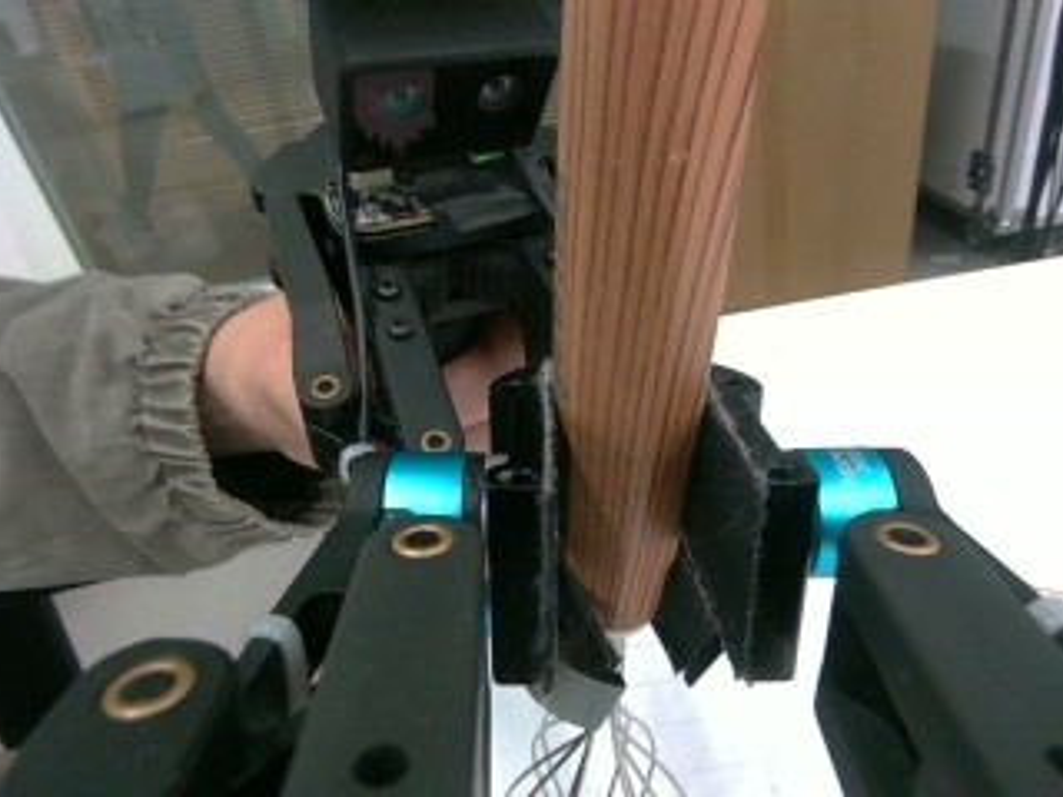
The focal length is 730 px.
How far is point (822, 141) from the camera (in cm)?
170.6
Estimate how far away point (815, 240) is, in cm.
183.0
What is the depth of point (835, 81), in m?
1.637
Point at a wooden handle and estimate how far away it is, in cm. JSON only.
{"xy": [659, 58], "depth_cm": 6.2}
